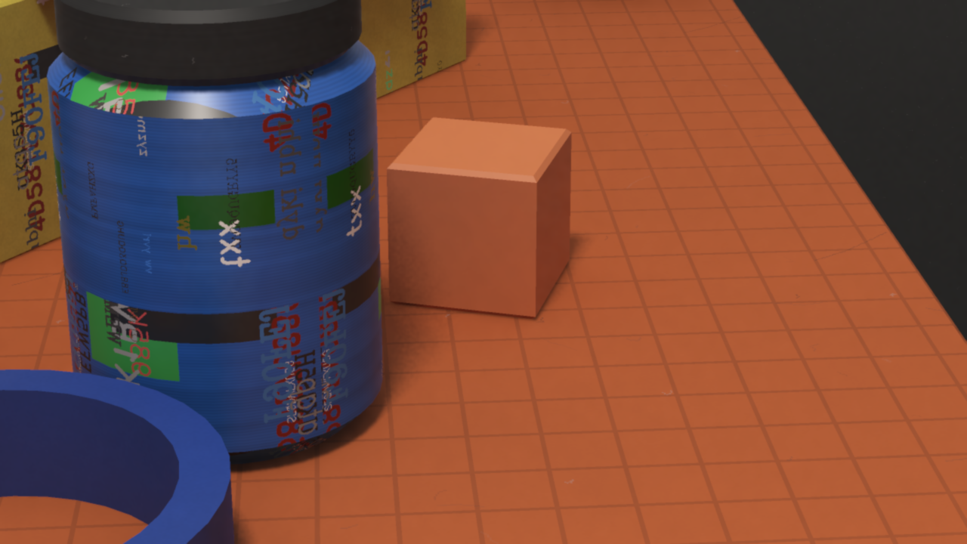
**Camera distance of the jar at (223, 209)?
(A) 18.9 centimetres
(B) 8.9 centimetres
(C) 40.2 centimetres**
C

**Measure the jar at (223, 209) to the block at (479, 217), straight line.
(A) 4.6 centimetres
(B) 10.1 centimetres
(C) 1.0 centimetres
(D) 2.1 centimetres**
B

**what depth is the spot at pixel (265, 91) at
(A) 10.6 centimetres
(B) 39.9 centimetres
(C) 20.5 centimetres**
B

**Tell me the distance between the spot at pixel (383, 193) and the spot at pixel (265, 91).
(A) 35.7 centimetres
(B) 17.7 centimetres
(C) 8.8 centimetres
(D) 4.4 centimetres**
B

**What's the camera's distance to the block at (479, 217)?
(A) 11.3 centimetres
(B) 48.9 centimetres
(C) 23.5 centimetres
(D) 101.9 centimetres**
B

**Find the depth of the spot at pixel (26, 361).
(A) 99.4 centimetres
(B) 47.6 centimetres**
B

